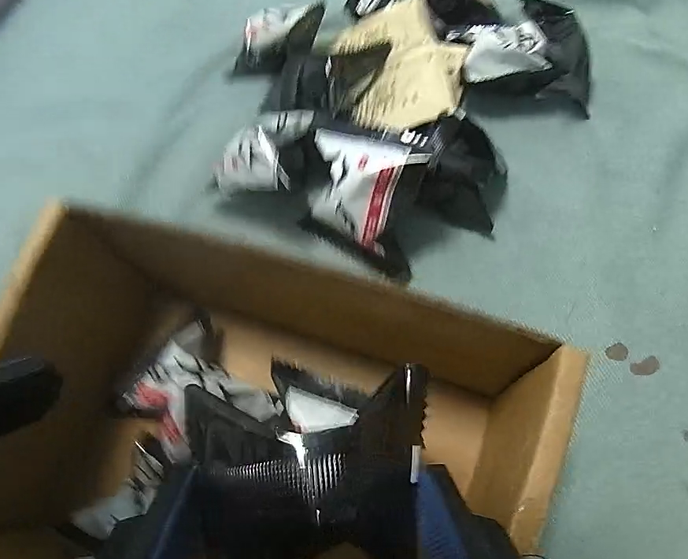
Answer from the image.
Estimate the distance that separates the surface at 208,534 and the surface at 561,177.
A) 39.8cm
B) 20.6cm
B
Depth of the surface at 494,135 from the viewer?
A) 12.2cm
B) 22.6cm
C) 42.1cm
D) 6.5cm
B
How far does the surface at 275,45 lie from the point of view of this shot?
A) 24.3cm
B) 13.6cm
A
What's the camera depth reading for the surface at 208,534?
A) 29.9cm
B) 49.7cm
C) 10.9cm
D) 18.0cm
C
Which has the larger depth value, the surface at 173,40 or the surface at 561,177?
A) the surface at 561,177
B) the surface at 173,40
B
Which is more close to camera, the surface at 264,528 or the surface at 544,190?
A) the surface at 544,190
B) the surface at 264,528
B
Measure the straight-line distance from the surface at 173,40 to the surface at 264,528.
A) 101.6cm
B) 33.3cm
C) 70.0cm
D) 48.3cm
B
